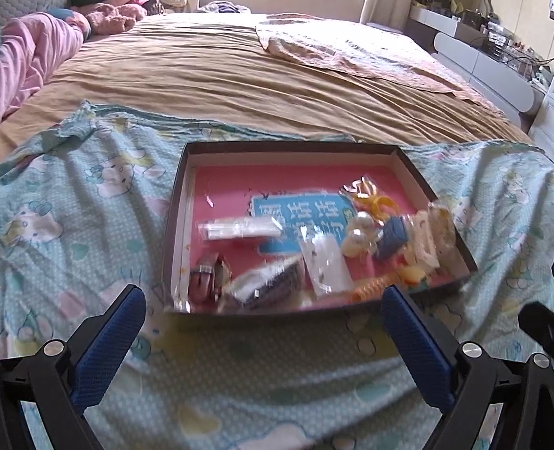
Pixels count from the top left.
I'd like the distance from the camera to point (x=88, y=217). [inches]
11.6 in

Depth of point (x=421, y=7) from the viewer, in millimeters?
1847 mm

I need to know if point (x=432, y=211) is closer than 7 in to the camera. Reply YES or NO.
NO

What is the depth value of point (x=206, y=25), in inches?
40.5 in

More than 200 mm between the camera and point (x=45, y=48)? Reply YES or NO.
YES

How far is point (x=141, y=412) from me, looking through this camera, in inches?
6.4 in

